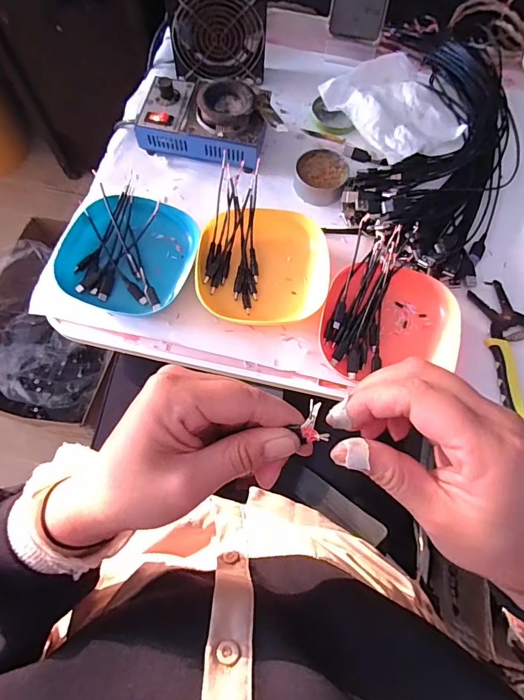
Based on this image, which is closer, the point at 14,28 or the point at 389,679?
the point at 389,679

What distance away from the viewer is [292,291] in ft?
1.51

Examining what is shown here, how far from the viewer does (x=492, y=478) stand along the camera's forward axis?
0.570 ft

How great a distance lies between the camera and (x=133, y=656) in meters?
0.22

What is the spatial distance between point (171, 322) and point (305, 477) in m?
0.23

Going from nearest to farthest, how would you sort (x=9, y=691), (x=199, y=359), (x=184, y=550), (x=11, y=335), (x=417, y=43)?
1. (x=9, y=691)
2. (x=184, y=550)
3. (x=199, y=359)
4. (x=417, y=43)
5. (x=11, y=335)

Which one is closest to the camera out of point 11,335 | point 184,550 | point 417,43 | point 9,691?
point 9,691

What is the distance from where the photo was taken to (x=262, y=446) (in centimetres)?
20.9

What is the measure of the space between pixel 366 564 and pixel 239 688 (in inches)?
6.20

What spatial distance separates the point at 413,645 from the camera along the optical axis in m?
0.23

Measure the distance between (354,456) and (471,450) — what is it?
5.0cm

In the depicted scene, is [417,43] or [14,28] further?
[14,28]

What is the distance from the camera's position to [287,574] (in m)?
0.28

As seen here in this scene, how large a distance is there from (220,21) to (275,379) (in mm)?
440

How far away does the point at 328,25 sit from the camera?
1.962 feet

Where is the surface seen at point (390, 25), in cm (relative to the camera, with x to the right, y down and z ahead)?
(18.9, -47.9, 61.5)

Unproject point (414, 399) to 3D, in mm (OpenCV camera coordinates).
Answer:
(69, 22, 186)

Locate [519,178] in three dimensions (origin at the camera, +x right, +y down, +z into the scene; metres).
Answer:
(0.325, -0.216, 0.524)

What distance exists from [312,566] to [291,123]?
52.6 cm

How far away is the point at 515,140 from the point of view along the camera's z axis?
0.54 m

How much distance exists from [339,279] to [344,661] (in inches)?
12.77

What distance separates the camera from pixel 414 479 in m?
0.20
